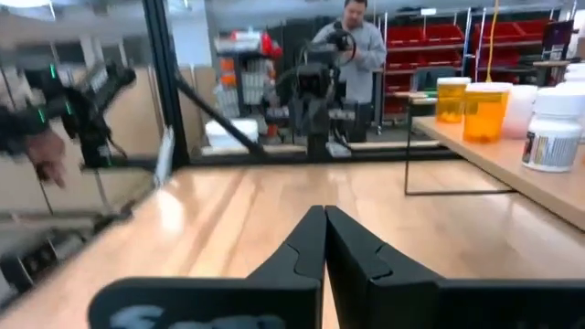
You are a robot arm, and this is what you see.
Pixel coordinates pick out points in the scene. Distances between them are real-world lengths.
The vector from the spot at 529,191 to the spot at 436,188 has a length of 354mm.
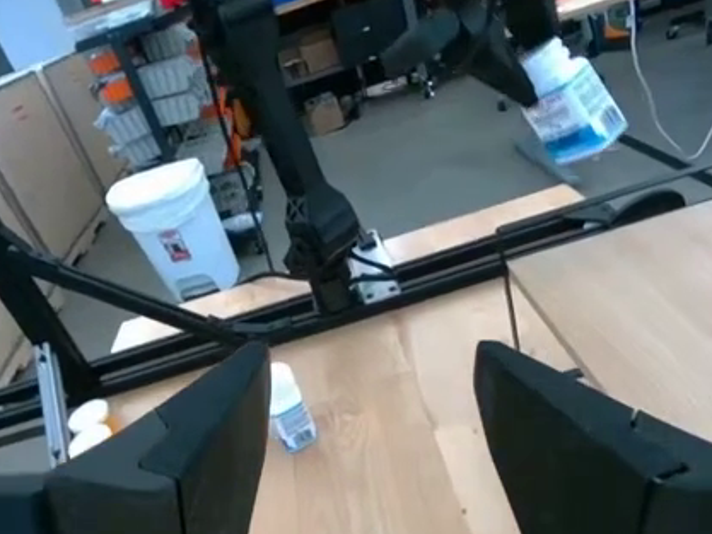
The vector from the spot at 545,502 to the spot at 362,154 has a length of 3623mm.
